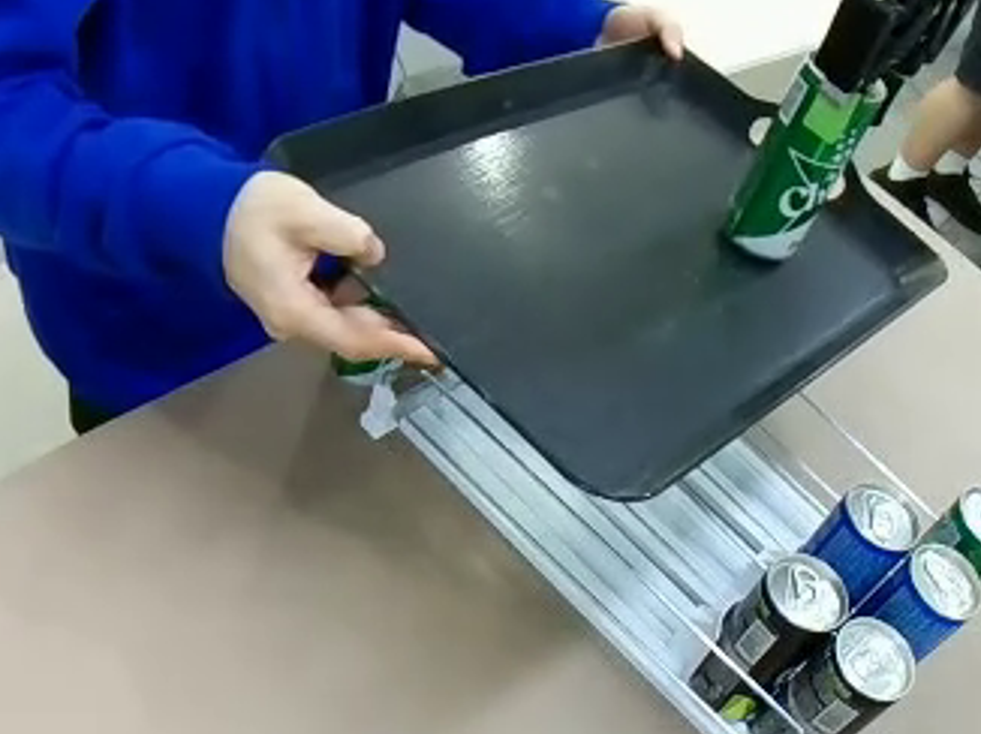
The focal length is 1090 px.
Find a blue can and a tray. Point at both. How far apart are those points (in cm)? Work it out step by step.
Blue can: pixel (871, 527), depth ≈ 62.5 cm
Tray: pixel (543, 203), depth ≈ 64.9 cm
Offset in the image plane ≈ 27.7 cm
Depth offset = 64.9 - 62.5 = 2.4 cm
Distance = √(offset in the image plane² + depth offset²) = √(27.7² + 2.4²) = 27.8 cm
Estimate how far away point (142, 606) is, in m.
0.611
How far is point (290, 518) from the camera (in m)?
0.676
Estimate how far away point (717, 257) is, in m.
0.669
